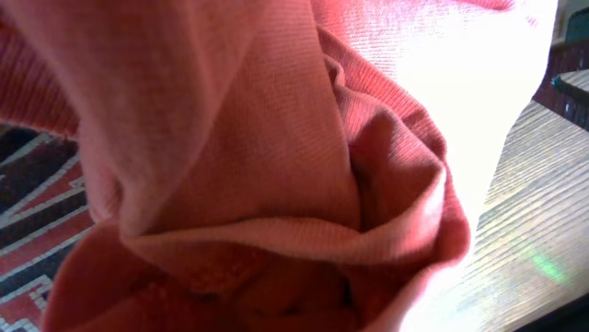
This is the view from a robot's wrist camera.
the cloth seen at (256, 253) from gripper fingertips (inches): 1.0
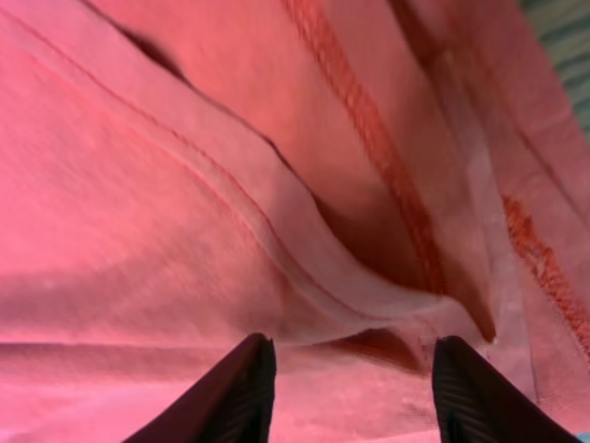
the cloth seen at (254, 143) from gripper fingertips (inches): 2.1
